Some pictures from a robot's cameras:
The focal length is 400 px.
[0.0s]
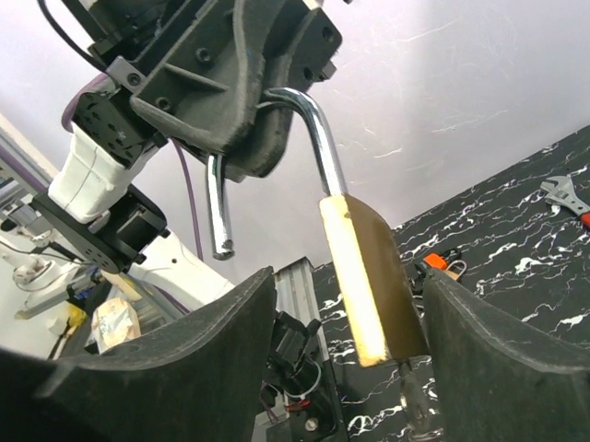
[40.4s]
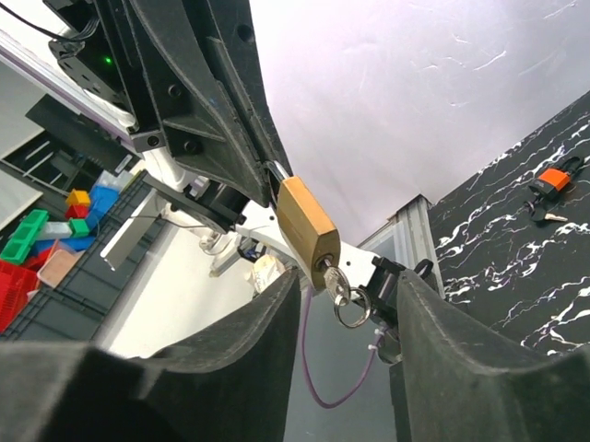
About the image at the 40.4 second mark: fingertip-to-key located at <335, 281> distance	0.6 centimeters
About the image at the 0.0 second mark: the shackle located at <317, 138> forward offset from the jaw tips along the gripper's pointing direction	2.8 centimeters
